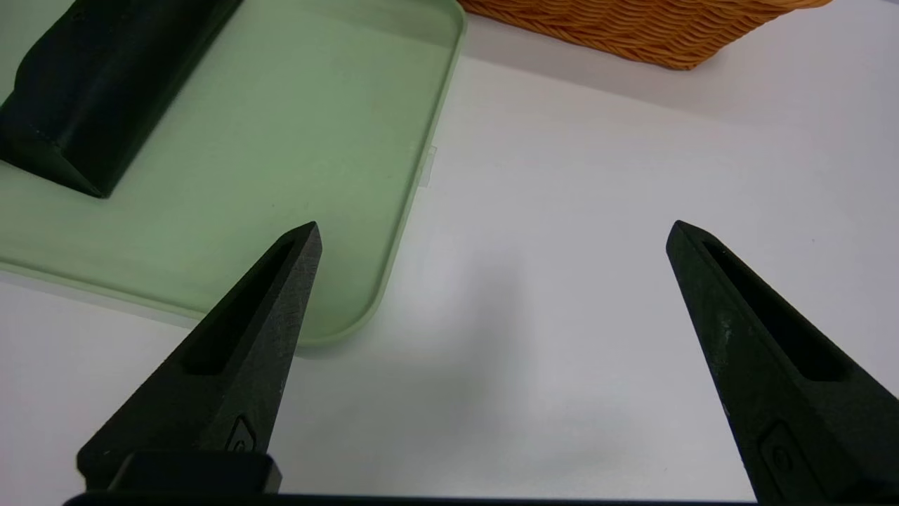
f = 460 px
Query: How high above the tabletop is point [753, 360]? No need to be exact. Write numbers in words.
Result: Fifteen centimetres.
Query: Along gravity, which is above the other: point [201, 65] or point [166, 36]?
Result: Point [166, 36].
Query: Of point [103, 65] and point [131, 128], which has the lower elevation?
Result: Point [131, 128].
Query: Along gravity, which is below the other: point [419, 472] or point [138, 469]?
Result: Point [419, 472].
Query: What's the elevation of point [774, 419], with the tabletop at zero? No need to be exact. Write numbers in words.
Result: Sixteen centimetres.
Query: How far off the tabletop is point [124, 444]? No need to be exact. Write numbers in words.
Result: Fifteen centimetres.
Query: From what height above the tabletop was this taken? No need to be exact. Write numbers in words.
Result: Twenty-three centimetres.
